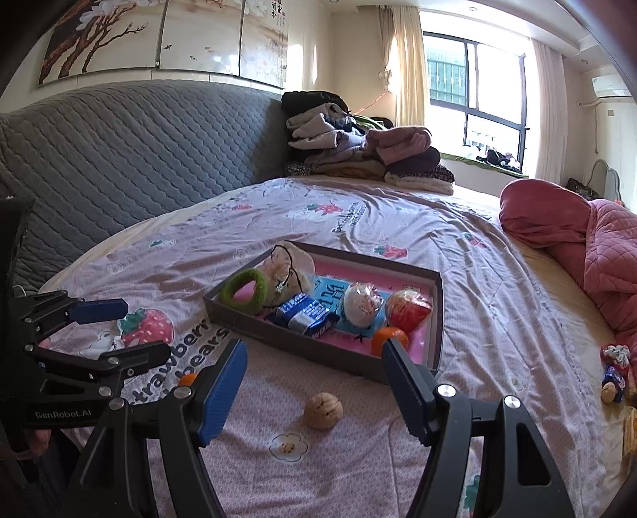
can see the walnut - 1.
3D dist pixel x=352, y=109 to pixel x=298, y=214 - 244.4 centimeters.
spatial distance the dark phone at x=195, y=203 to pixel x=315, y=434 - Dark phone not found.
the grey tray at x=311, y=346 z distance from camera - 25.3 centimeters.
